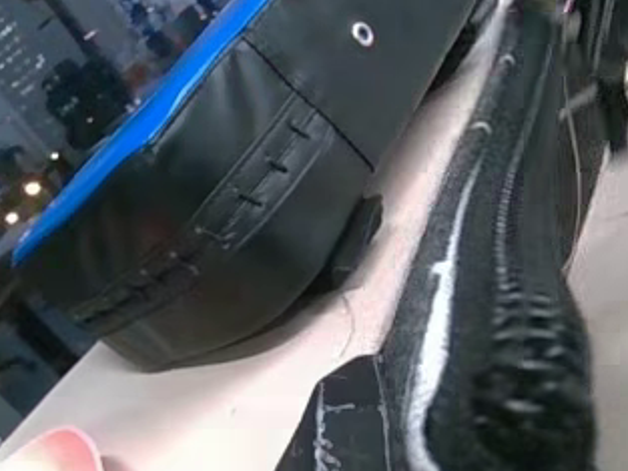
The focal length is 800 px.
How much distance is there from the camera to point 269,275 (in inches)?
16.35

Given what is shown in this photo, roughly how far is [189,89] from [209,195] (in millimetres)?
51

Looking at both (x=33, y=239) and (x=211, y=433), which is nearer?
(x=211, y=433)

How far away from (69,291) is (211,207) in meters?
0.140

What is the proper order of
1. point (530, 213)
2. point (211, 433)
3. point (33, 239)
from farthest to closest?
1. point (33, 239)
2. point (211, 433)
3. point (530, 213)

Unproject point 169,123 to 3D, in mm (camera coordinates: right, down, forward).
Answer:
(-68, -52, 386)

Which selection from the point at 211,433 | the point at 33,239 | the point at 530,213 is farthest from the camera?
the point at 33,239

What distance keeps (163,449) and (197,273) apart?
3.72 inches

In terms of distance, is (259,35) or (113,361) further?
(113,361)

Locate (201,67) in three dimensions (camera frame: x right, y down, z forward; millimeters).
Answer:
(-56, -83, 412)

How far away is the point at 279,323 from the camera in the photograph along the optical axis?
0.437m

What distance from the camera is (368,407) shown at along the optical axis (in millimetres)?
73

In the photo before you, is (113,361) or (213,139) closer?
(213,139)

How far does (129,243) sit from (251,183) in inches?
3.10

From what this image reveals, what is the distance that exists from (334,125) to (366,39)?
70 mm

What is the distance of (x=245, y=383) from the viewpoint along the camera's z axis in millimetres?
400

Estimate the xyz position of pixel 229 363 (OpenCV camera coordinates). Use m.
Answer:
(-0.046, 0.071, 0.434)

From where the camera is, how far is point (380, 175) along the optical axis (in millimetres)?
523

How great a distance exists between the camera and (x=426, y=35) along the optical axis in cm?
52.8

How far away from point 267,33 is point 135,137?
8.8 centimetres

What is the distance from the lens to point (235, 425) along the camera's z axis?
370 millimetres

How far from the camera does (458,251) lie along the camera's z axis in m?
0.065

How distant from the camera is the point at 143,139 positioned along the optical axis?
15.57 inches
